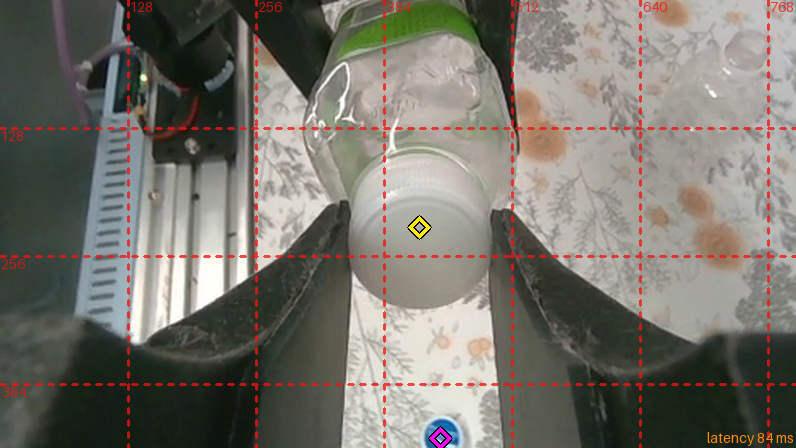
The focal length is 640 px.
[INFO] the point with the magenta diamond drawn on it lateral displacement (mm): right by 8
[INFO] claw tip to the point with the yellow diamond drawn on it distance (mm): 16
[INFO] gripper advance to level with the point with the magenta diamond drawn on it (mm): 41
